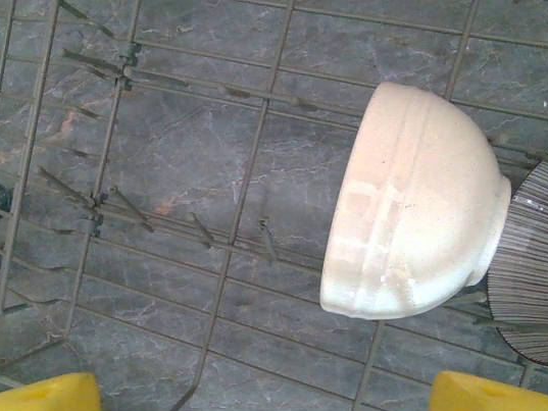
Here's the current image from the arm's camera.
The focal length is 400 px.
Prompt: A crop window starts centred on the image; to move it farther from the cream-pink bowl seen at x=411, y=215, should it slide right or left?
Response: left

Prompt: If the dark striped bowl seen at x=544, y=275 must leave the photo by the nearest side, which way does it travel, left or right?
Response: right

